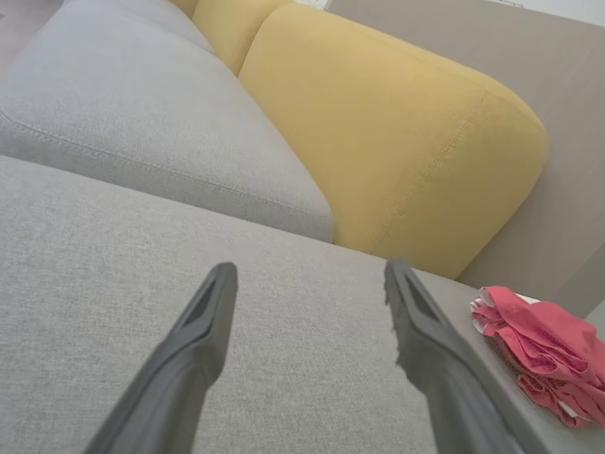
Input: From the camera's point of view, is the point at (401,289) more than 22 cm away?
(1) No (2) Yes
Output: 1
